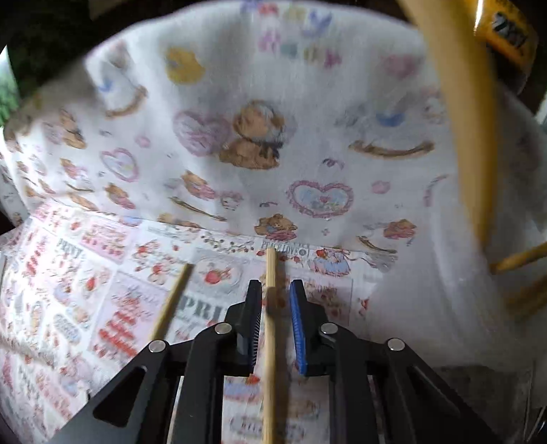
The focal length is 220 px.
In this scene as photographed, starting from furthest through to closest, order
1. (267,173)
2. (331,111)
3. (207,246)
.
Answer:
1. (207,246)
2. (267,173)
3. (331,111)

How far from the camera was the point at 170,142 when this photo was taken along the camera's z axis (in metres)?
0.100

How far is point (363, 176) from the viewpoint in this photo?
10.2 centimetres

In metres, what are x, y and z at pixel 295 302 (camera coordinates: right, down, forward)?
(0.010, 0.037, 0.095)

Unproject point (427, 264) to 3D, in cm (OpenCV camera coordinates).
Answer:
(12.2, 3.2, 14.0)

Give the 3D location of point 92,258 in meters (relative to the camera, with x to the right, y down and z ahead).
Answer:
(-0.164, 0.031, 0.145)

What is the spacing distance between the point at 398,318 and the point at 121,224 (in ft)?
0.800

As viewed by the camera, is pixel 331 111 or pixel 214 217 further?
pixel 214 217

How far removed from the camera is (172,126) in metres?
0.091

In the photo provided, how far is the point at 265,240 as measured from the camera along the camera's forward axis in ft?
0.533

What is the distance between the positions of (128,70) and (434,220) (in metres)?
0.185

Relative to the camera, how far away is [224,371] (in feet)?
0.201

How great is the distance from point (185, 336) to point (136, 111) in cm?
13.5

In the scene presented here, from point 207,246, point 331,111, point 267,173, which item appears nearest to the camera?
point 331,111

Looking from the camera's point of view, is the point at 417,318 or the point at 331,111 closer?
the point at 331,111

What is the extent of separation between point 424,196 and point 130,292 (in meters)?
0.205

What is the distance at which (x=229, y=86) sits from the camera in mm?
73

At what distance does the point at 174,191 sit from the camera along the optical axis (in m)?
0.135

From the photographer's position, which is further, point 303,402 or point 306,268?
point 306,268

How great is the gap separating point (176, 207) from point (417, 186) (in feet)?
0.516

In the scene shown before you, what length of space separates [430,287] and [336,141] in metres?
0.141

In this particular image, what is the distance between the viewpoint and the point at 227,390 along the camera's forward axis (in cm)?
10.0

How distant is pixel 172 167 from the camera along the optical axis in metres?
0.116
